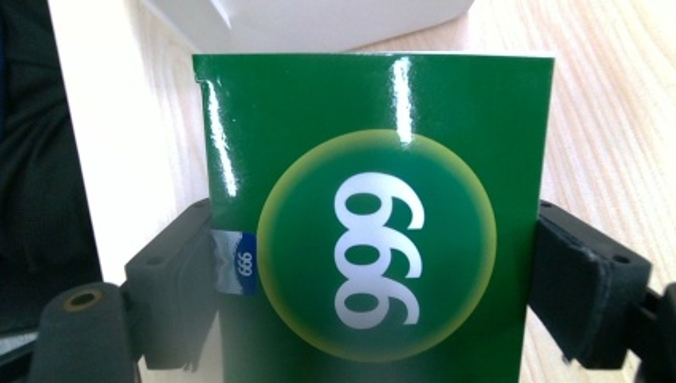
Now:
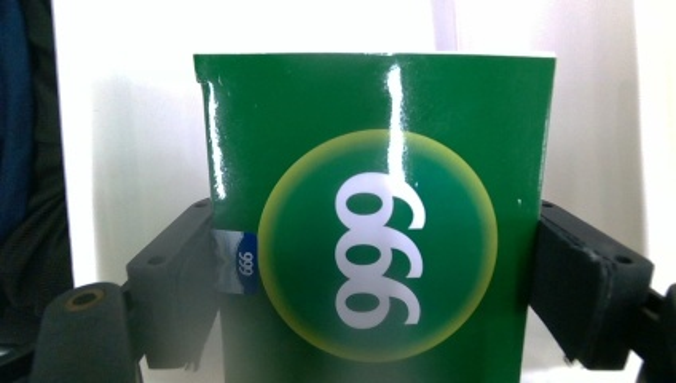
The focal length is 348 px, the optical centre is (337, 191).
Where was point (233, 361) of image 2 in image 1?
moved
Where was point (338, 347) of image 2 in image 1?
moved
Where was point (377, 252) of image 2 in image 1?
moved
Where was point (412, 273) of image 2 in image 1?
moved
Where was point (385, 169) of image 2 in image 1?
moved
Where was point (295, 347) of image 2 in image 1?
moved
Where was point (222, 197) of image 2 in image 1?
moved
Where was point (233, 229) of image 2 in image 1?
moved
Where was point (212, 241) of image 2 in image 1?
moved
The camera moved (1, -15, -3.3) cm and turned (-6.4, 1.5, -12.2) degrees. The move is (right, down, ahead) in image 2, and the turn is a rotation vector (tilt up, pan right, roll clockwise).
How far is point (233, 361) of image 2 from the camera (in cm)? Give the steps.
Match in image 1: it moved, so can't triangulate
Depth ≈ 8.4 cm
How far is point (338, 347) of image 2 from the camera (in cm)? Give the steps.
Match in image 1: it moved, so can't triangulate
Depth ≈ 8.1 cm
